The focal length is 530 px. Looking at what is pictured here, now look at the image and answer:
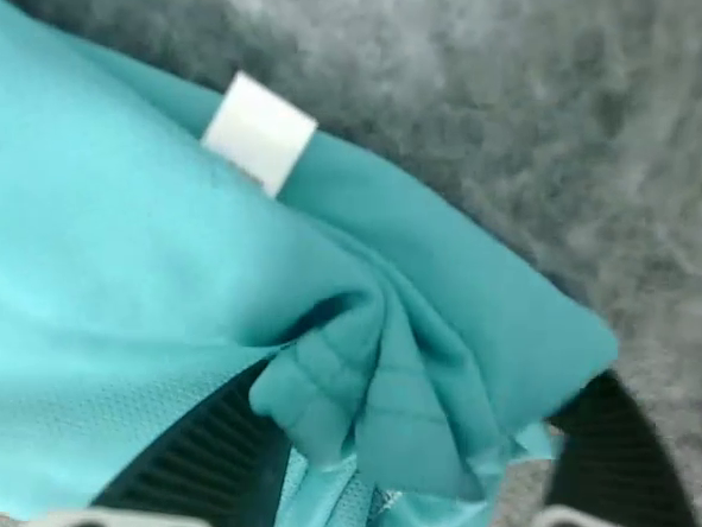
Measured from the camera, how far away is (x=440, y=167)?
9.1 centimetres

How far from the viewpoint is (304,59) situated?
0.268 feet

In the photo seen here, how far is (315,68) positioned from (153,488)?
2.73 inches

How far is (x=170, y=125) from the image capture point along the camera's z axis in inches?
3.25

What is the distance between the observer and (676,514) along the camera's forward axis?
0.251ft

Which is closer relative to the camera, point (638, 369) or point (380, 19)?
point (380, 19)

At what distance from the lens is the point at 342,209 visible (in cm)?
9.1

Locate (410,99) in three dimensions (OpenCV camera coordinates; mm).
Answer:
(9, -26, 84)

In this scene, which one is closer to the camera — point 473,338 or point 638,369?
point 473,338

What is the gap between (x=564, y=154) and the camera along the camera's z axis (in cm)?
8.7

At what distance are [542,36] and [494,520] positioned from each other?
15.3 centimetres

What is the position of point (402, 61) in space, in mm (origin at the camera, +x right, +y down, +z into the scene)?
(8, -30, 80)

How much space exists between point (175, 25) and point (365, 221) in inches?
1.63

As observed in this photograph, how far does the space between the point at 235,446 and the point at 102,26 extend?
7.0 centimetres

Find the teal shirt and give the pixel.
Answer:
[151, 278]

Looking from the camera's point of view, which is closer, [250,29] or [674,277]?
[250,29]

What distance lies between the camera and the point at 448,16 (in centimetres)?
7.5

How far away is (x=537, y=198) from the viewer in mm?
93
